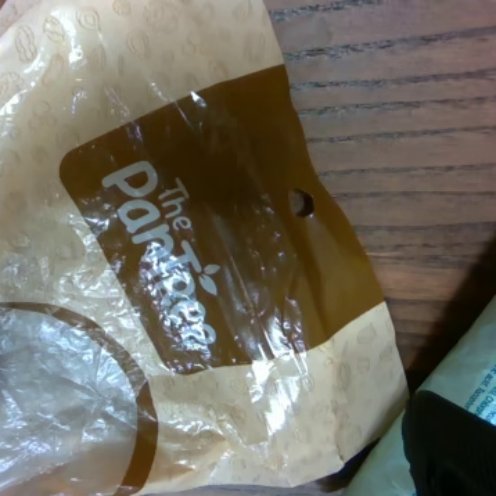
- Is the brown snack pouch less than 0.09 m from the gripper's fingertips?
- Yes.
